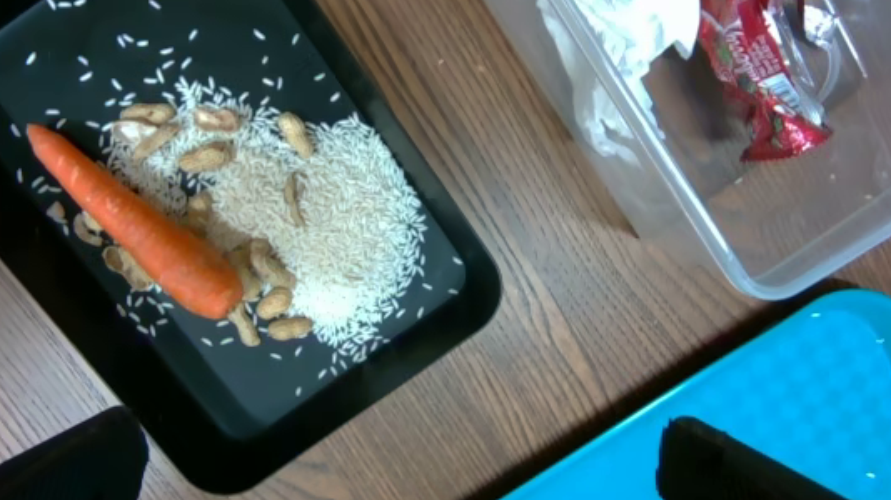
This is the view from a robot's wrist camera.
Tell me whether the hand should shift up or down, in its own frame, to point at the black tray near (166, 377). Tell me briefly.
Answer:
It's down.
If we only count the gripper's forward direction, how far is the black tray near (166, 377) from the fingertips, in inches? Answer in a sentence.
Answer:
The remaining forward travel before the fingers are even with the black tray near (166, 377) is 6.5 inches.
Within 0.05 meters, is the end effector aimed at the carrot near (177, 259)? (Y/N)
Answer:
N
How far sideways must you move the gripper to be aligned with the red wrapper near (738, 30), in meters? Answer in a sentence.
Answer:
The TCP must translate sideways to align with the red wrapper near (738, 30), by 0.158 meters right.
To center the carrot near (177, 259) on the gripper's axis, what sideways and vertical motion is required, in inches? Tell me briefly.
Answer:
The gripper should go 4.3 inches left and 1.9 inches down.
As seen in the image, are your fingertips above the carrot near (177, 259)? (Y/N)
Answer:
N.
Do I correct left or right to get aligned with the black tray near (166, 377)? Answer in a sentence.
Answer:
With respect to the fingers, the black tray near (166, 377) is located on the left.
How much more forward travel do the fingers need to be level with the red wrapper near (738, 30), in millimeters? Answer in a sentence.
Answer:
The fingertips would draw even with the red wrapper near (738, 30) after a forward move of 203 millimeters.
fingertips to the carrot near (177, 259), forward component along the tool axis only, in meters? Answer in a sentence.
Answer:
In the pointing direction, the distance still to close between the jaws and the carrot near (177, 259) is 0.162 meters.
